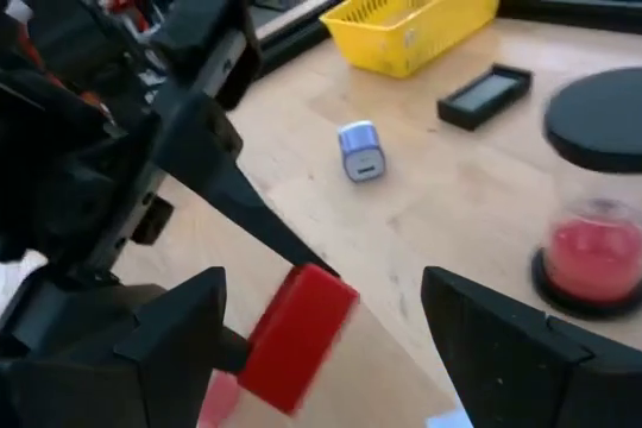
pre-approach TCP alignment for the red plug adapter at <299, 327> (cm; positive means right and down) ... (-0.7, 0.4)
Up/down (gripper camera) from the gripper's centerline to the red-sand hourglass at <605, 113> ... up
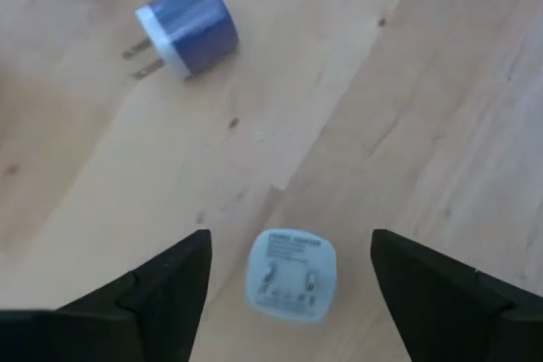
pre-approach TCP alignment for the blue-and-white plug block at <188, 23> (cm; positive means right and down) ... (-3.9, -7.1)
